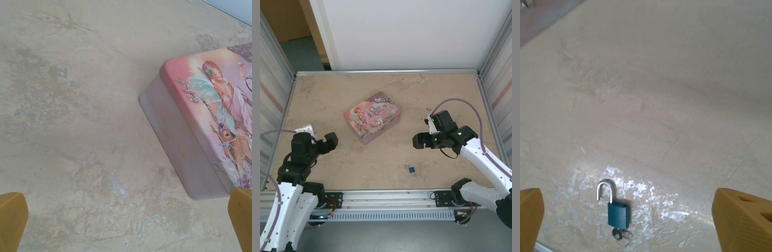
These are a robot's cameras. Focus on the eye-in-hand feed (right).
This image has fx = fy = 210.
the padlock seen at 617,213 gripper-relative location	Left by 1.1 centimeters, down by 11.8 centimeters and forward by 9.0 centimeters
